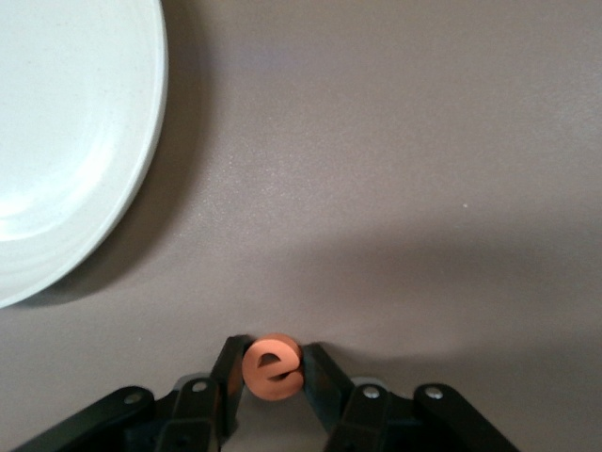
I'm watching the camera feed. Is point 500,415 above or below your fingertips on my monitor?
Below.

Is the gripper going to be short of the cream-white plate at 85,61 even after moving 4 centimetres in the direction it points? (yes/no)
No.

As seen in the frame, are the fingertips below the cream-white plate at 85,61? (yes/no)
Yes.

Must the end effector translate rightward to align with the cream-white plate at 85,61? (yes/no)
No.

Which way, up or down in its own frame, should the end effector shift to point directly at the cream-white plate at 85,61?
Up.

